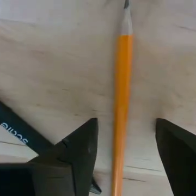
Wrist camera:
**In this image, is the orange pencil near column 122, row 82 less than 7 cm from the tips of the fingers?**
Yes.

